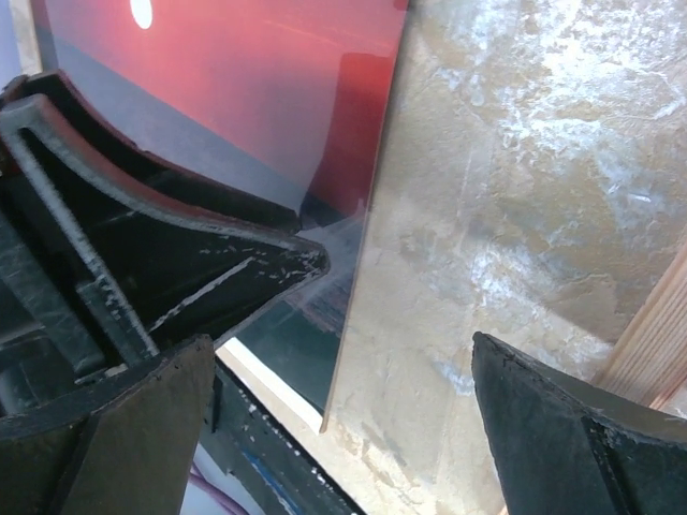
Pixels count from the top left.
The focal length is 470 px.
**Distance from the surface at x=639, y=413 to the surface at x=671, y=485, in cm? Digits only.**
2.6

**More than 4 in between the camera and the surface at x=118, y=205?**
Yes

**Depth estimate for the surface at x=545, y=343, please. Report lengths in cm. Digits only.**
16.5

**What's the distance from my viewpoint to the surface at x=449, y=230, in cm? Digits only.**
17.9

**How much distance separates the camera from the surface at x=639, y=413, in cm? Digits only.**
8.1

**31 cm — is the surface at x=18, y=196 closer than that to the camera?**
Yes

